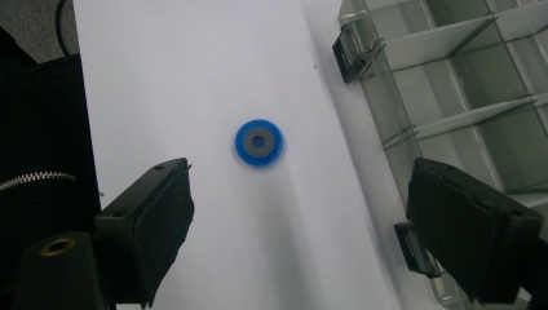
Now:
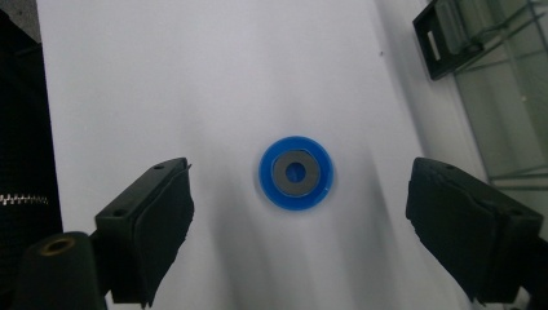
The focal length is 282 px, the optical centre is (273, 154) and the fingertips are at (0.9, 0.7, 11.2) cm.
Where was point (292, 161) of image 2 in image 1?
[256, 135]
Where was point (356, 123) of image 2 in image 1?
[298, 111]
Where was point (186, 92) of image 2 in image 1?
[185, 93]
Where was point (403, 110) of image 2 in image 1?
[329, 103]
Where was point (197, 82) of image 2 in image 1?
[192, 86]
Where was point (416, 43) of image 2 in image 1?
[335, 60]
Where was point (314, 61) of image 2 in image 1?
[270, 71]
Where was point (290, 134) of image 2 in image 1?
[254, 118]
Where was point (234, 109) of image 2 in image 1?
[218, 102]
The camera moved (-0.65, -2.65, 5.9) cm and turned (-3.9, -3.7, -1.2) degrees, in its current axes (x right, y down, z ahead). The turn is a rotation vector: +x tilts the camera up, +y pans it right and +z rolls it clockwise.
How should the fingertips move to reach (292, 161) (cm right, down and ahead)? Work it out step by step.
In image 1: (256, 135)
Lens distortion: small
With the camera's turn undone = (256, 135) rotated by (3.9, 3.7, 1.2) degrees = (275, 115)
Disparity in y = 115 - 161 = -46 px
Pixels from centre = 115 - 154 = -39 px
Depth = (focal length * move down - pixels from centre * move ahead) / disparity = (282 * (-2.65) - (-39) * 5.9) / (-46) = (-747.3 - (-230.1)) / (-46) = -517.2 / (-46) = 11.2 cm
Right of the camera = (x - centre x) * depth / focal length = (292 - 273) * 11.2 / 282 = 0.8 cm
Down from the camera = (y - centre y) * depth / focal length = (161 - 154) * 11.2 / 282 = 0.3 cm
From the fingertips = (right, down, depth) - fingertips = (0.8, 0.3, 11.2) - (0.9, 0.7, 11.2) = (-0.1, -0.4, 0.0) cm
Between the fingers? yes
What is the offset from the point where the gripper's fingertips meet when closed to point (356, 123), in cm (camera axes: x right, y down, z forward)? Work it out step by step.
In image 1: (298, 111)
Lens distortion: small
With the camera's turn undone = (298, 111) rotated by (3.9, 3.7, 1.2) degrees = (318, 91)
Disparity in x = 318 - 356 = -38 px
Pixels from centre = 318 - 273 = 45 px
Depth = (focal length * move right - pixels from centre * move ahead) / disparity = (282 * (-0.65) - 45 * 5.9) / (-38) = (-183.3 - 265.5) / (-38) = -448.8 / (-38) = 11.8 cm
Right of the camera = (x - centre x) * depth / focal length = (356 - 273) * 11.8 / 282 = 3.5 cm
Down from the camera = (y - centre y) * depth / focal length = (123 - 154) * 11.8 / 282 = -1.3 cm
From the fingertips = (right, down, depth) - fingertips = (3.5, -1.3, 11.8) - (0.9, 0.7, 11.2) = (2.6, -2.0, 0.6) cm
Between the fingers? maybe
